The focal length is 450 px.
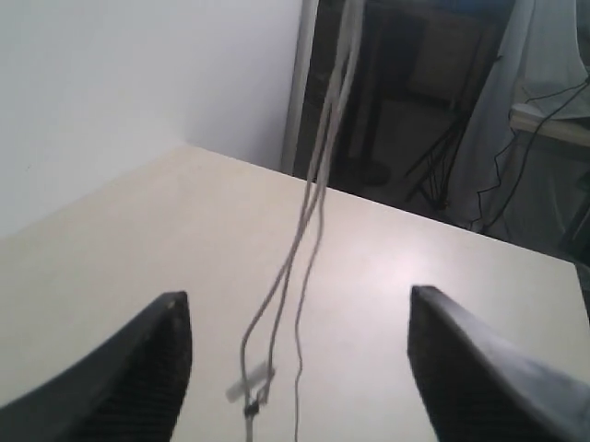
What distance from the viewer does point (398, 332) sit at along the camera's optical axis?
51.9 centimetres

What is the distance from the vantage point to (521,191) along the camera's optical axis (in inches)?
77.83

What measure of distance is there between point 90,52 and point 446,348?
2.079 feet

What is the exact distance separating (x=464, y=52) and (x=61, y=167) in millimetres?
2953

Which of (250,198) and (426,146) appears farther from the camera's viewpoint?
(426,146)

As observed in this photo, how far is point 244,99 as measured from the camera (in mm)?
1077

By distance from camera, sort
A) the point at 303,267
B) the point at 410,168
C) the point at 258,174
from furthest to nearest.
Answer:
the point at 410,168
the point at 258,174
the point at 303,267

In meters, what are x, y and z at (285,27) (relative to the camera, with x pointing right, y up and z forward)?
(-0.020, 0.445, 1.171)

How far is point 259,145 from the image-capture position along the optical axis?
1.25m

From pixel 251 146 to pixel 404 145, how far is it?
2001mm

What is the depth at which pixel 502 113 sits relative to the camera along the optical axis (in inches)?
74.30

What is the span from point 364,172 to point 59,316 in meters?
2.24

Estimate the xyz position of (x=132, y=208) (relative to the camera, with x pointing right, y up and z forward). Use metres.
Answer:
(-0.236, -0.012, 0.669)

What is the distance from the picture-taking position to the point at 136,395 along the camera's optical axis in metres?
0.08

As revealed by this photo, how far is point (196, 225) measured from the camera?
0.65 metres

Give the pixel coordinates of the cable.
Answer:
(308, 197)

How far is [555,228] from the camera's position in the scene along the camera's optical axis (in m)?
1.92

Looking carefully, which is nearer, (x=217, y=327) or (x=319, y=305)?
(x=217, y=327)
